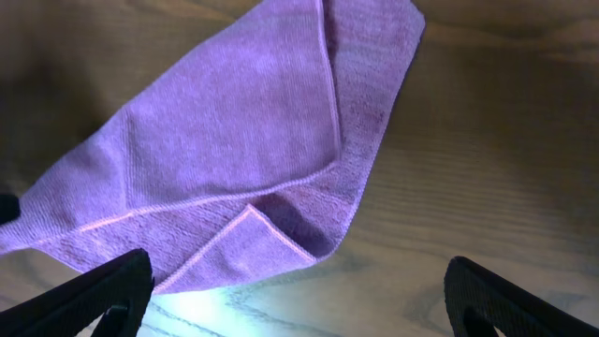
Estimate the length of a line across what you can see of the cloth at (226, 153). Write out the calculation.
Physical span ≈ 18.6 cm
Opposite edges: (163, 75), (316, 262)
Span in pixels = √((316 − 163)² + (262 − 75)²) = 242 px
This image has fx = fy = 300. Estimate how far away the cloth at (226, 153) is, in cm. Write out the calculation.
Depth = focal length × physical span ÷ span in pixels = 300 × 18.6 ÷ 242 = 23.1 cm
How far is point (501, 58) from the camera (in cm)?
24.1
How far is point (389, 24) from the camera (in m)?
0.23
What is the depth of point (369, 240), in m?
0.24
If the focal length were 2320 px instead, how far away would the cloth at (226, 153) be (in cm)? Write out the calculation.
Depth = focal length × physical span ÷ span in pixels = 2320 × 18.6 ÷ 242 = 178.3 cm
